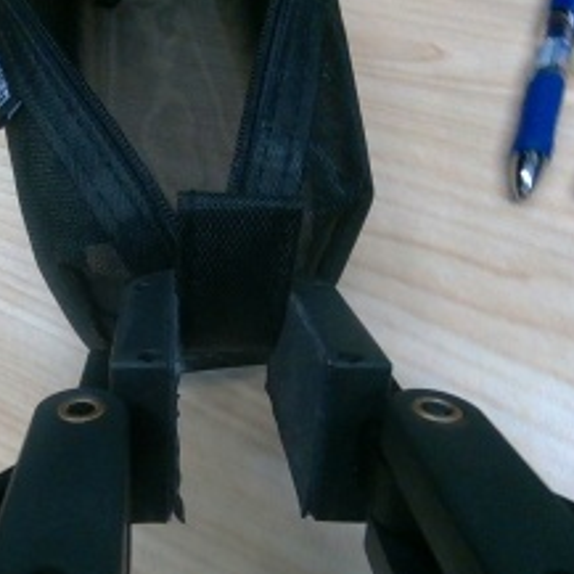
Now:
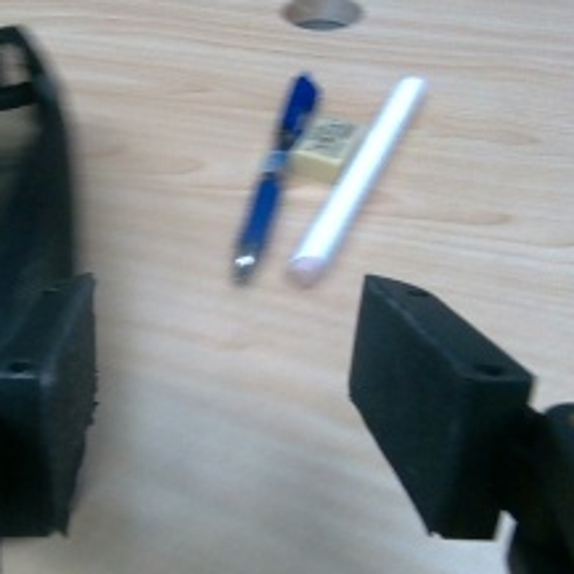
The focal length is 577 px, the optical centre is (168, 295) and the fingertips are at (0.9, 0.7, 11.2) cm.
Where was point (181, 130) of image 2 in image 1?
[412, 11]
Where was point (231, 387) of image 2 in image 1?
[516, 322]
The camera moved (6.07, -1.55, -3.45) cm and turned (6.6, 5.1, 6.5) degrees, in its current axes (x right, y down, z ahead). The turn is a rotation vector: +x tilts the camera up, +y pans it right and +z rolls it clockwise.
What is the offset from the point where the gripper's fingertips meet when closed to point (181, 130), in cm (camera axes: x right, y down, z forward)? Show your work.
Same point in image 1: (412, 11)
Lens distortion: small
With the camera's turn undone = (412, 11) rotated by (-6.6, -5.1, -6.5) degrees = (316, 76)
Parallax in x = 316 - 181 = 135 px
Pixels from centre = 316 - 168 = 148 px
Depth = (focal length * move right - pixels from centre * move ahead) / parallax = (577 * 6.07 - 148 * (-3.45)) / 135 = (3502.39 - (-510.6)) / 135 = 4012.99 / 135 = 29.7 cm
Right of the camera = (x - centre x) * depth / focal length = (181 - 168) * 29.7 / 577 = 0.7 cm
Down from the camera = (y - centre y) * depth / focal length = (130 - 295) * 29.7 / 577 = -8.5 cm
From the fingertips = (right, down, depth) - fingertips = (0.7, -8.5, 29.7) - (0.9, 0.7, 11.2) = (-0.2, -9.2, 18.5) cm
If I closed now, would that point be between the fingertips? no
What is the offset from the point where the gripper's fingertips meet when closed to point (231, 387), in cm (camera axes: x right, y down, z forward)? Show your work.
Same point in image 1: (516, 322)
Lens distortion: small
With the camera's turn undone = (516, 322) rotated by (-6.6, -5.1, -6.5) degrees = (456, 351)
Parallax in x = 456 - 231 = 225 px
Pixels from centre = 456 - 168 = 288 px
Depth = (focal length * move right - pixels from centre * move ahead) / parallax = (577 * 6.07 - 288 * (-3.45)) / 225 = (3502.39 - (-993.6)) / 225 = 4495.99 / 225 = 20.0 cm
Right of the camera = (x - centre x) * depth / focal length = (231 - 168) * 20.0 / 577 = 2.2 cm
Down from the camera = (y - centre y) * depth / focal length = (387 - 295) * 20.0 / 577 = 3.2 cm
From the fingertips = (right, down, depth) - fingertips = (2.2, 3.2, 20.0) - (0.9, 0.7, 11.2) = (1.3, 2.5, 8.8) cm
If I closed now, would that point be between the fingertips? no
